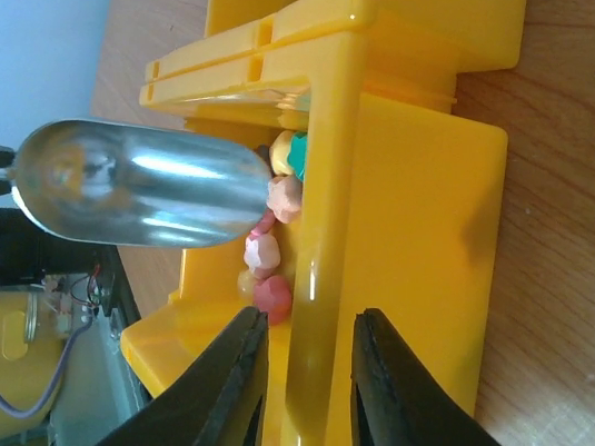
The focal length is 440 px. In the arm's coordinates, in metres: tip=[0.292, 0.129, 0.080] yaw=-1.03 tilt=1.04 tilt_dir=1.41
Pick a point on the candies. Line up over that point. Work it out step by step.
Candies: pixel (270, 246)
Spot straight below the gripper: (415, 317)
Offset right in the picture ≈ -0.116 m
Offset up in the picture ≈ 0.017 m
Picture right, in the arm's axes = (cos(yaw), sin(yaw)) = (cos(-1.03), sin(-1.03)) = (0.515, -0.857)
Picture up, in the arm's axes = (-sin(yaw), cos(yaw)) = (0.857, 0.515)
Move = offset right × picture right + offset up × picture up = -0.116 × (0.515, -0.857) + 0.017 × (0.857, 0.515) = (-0.045, 0.108) m
Goal = tip + move = (0.292, 0.129) + (-0.045, 0.108) = (0.247, 0.237) m
Length of the move = √((-0.045)² + 0.108²) = 0.117 m
Lined up before the move (within 0.02 m)? 0.117 ≥ 0.02, so no
